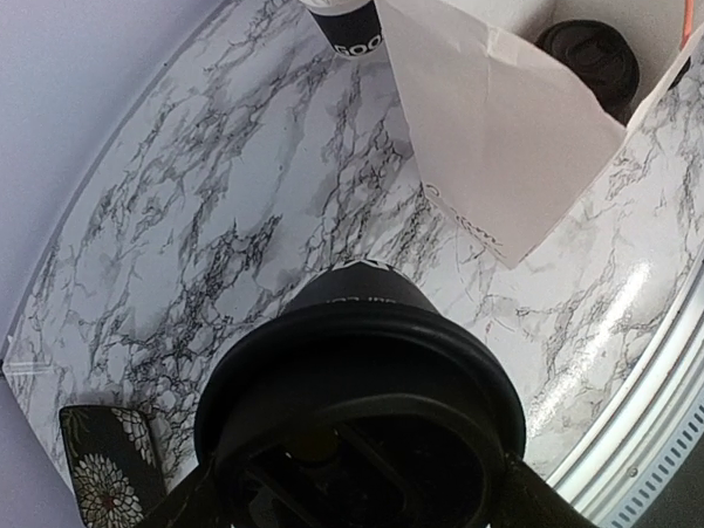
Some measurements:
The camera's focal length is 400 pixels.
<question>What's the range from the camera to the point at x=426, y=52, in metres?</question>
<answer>0.15 metres.</answer>
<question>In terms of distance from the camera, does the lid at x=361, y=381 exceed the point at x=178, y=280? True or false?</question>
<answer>False.</answer>
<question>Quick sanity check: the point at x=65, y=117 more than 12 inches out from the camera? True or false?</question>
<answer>True.</answer>
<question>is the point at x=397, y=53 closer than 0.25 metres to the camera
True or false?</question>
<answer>True.</answer>
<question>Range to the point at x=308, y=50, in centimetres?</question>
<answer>45 centimetres.</answer>
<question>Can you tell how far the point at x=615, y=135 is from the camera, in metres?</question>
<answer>0.10 metres.</answer>
